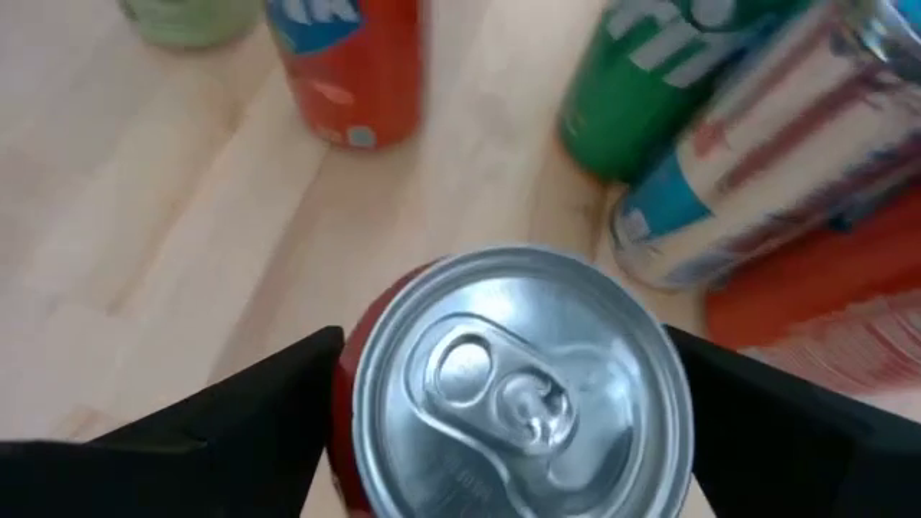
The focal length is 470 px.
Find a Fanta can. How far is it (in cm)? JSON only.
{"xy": [350, 41], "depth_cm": 15.9}
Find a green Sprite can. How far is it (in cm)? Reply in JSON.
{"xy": [187, 23], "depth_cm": 21.9}
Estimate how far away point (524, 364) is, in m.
0.075
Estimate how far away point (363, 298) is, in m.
0.201
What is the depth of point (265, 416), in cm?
7.2
